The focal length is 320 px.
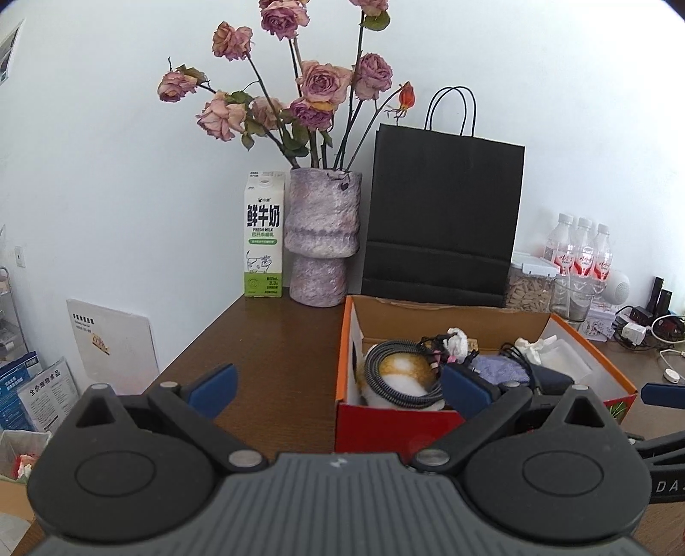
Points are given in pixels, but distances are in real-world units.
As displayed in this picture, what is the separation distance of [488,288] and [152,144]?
0.801 m

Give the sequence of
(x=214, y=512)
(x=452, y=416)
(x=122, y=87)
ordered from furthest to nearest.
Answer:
(x=122, y=87) → (x=452, y=416) → (x=214, y=512)

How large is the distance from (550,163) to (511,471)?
69.9 centimetres

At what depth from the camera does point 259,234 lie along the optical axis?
1.829 ft

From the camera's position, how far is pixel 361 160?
57.8cm

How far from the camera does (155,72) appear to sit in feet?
1.831

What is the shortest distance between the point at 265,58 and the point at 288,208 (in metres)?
0.345

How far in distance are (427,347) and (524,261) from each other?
1.058 ft

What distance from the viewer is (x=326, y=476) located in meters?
0.053

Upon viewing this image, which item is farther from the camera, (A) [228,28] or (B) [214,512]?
(A) [228,28]

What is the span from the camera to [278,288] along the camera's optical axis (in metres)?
0.595

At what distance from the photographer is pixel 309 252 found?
20.75 inches

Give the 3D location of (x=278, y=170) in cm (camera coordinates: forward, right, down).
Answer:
(61.2, -12.5, -23.7)

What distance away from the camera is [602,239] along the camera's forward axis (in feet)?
1.727

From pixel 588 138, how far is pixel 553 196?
0.598 ft

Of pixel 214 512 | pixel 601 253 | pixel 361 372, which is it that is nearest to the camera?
pixel 214 512

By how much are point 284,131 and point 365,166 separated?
6.97 inches

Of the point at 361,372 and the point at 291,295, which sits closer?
the point at 361,372

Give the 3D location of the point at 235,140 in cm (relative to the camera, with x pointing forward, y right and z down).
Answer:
(60.2, -22.2, -31.0)

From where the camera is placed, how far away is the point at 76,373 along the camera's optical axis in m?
0.932

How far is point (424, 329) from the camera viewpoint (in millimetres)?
447

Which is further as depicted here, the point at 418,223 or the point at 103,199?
the point at 103,199

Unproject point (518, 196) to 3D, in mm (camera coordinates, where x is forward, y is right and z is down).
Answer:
(455, 295, -150)
